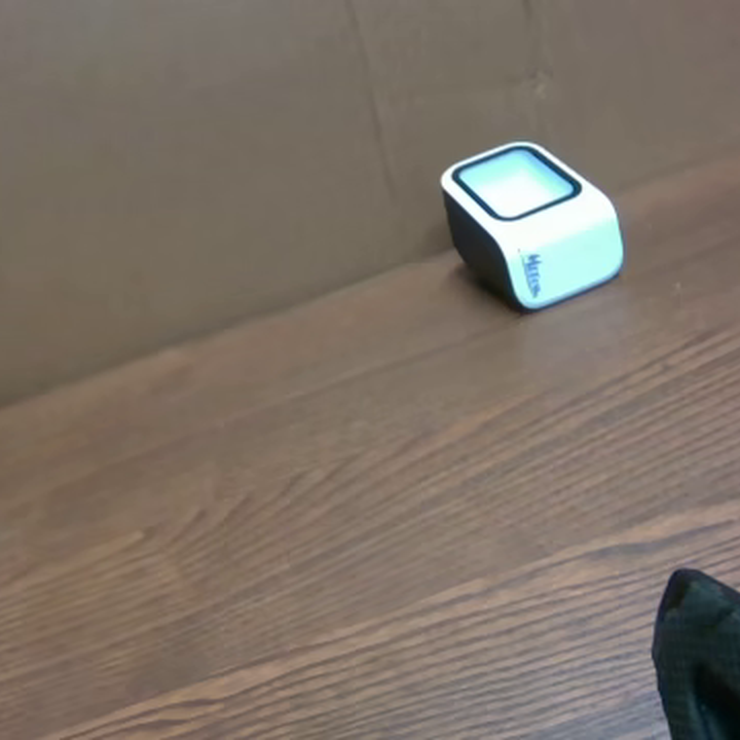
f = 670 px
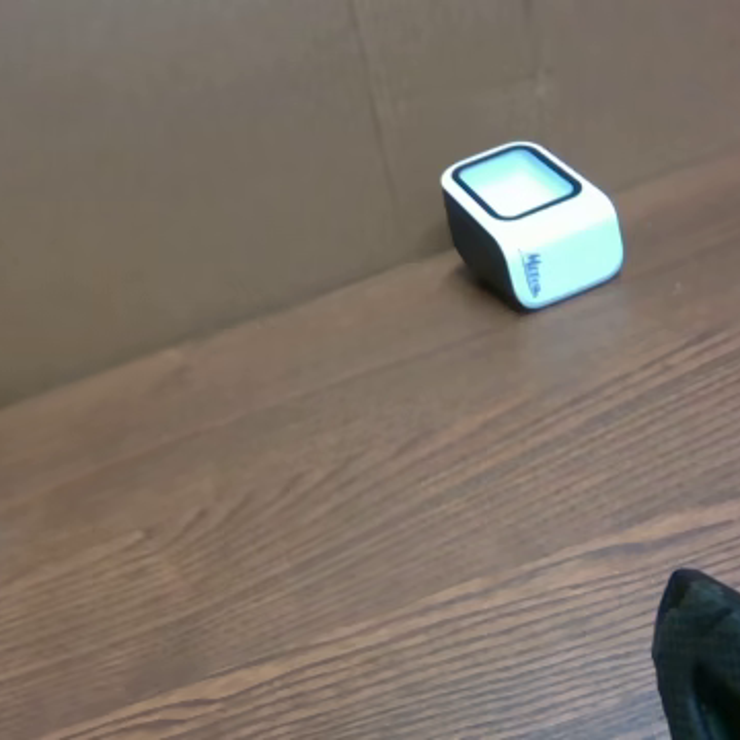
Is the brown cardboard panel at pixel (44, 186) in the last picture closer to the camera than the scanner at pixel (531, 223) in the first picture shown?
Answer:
no
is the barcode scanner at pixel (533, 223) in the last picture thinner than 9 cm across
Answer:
no
